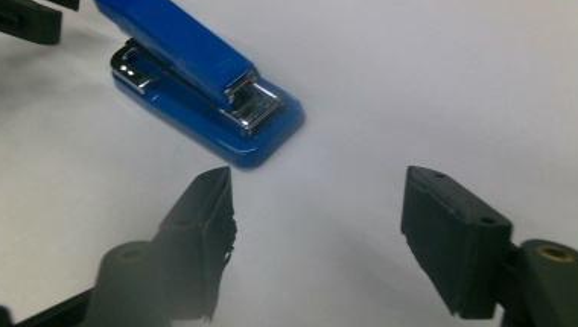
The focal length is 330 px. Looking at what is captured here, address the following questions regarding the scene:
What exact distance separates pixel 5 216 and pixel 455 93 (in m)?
0.245

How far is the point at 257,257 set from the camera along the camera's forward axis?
0.139 metres

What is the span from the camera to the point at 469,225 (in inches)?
2.74

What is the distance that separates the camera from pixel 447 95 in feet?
0.592

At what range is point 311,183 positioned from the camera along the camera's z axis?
0.516ft

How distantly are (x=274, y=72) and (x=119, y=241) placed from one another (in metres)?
0.129

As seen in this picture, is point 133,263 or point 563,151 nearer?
point 133,263

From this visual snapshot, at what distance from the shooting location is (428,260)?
86 mm

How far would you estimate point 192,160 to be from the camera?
17.4 centimetres

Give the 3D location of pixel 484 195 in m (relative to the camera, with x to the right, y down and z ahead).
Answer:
(0.085, 0.014, 0.143)

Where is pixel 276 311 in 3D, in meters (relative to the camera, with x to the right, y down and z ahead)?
(-0.005, 0.057, 0.126)

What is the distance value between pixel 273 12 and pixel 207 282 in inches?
8.83

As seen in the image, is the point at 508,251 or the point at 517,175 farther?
the point at 517,175

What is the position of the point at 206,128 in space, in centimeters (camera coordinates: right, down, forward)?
(-4.3, -1.8, 17.2)

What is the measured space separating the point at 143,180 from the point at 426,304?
14.2 cm

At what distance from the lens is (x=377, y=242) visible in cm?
13.7

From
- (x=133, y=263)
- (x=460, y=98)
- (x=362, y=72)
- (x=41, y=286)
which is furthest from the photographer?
(x=362, y=72)

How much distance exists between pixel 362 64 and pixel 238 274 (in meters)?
0.142

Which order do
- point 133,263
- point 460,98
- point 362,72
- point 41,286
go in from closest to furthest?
point 133,263, point 41,286, point 460,98, point 362,72

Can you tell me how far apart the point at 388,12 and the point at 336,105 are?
0.096 meters

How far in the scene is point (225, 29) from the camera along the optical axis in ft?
0.794

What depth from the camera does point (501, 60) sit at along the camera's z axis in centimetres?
19.1

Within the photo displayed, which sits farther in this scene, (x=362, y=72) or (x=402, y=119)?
(x=362, y=72)
